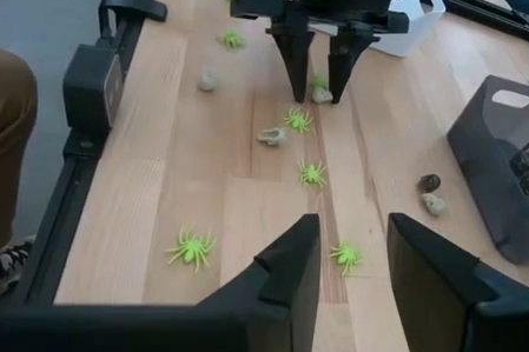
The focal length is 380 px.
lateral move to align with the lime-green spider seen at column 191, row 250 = 9.4 cm to the left
